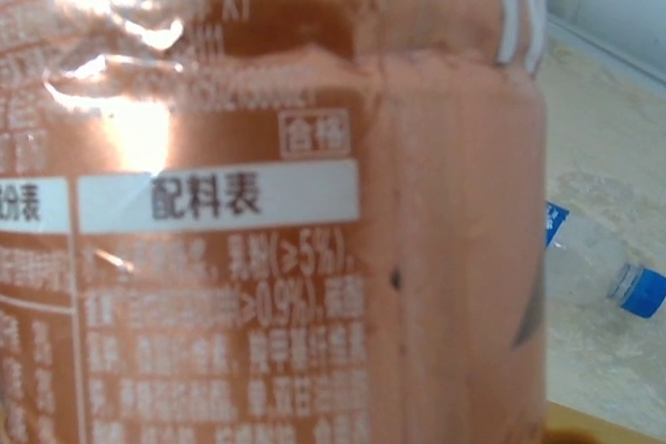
Suppose the picture is drawn on a screen starting at its bottom row. Which shows up first, the blue cap near <649, 292> or the brownish bottle near <255, 124>?
the blue cap

Does `assert z(the brownish bottle near <255, 124>) >= z(the blue cap near <649, 292>)` pass, with z the distance along the camera's optical axis?
no

Looking from the camera, where would a wedge on the brownish bottle near <255, 124> stop it from drifting sideways into the blue cap near <649, 292>, right or left?
right

Which direction, as seen by the camera, would carry the blue cap near <649, 292> away from the brownish bottle near <255, 124> rather than toward it: right or left?
right

